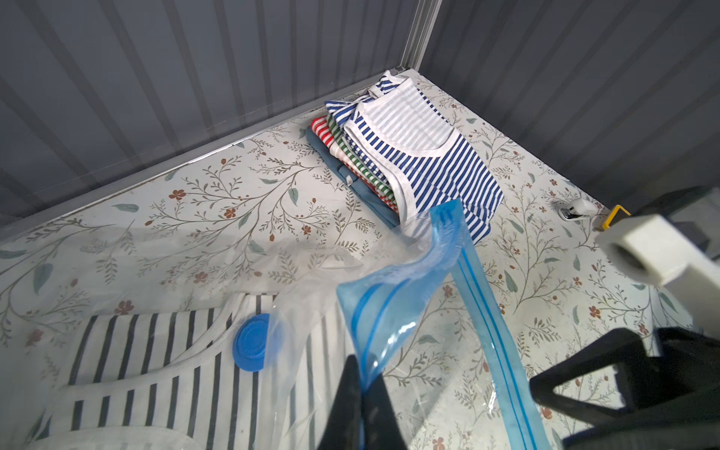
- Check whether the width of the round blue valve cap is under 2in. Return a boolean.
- True
